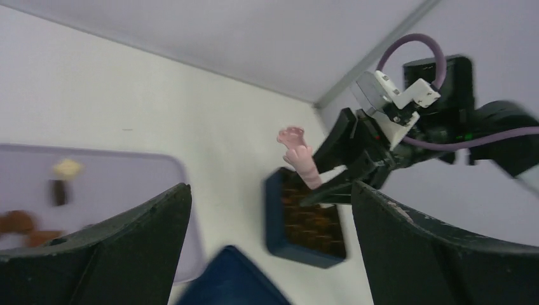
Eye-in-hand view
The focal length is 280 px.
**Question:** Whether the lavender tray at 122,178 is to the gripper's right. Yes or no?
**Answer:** No.

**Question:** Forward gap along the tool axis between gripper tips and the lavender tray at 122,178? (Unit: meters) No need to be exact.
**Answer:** ~0.16 m.

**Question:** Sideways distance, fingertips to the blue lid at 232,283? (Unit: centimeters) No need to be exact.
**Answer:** Left 6 cm.

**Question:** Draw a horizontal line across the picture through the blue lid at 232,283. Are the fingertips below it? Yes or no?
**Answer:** No.

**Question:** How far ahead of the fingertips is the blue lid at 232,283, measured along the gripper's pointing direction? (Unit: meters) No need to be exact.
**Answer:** ~0.04 m.

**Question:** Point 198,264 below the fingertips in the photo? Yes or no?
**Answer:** Yes.

